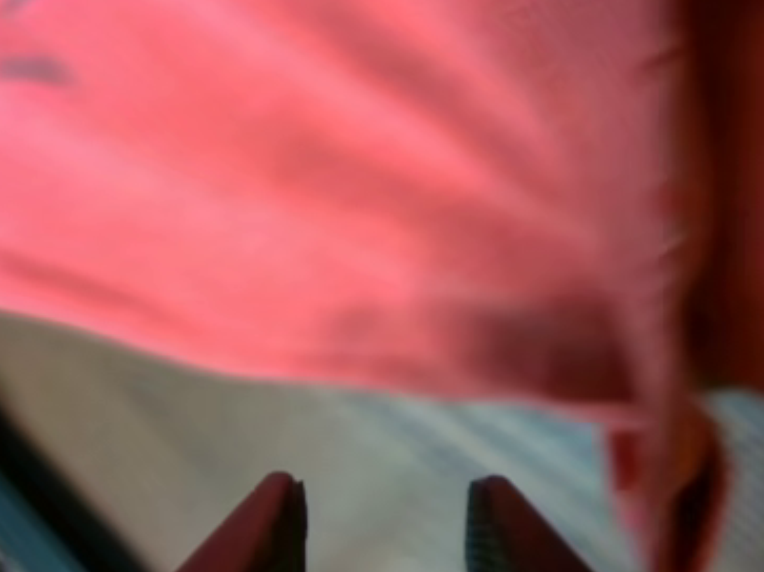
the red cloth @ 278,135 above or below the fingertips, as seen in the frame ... above
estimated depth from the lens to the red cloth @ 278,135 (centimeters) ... 12.9
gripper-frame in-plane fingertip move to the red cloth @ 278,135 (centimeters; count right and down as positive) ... (-2.0, -3.9)
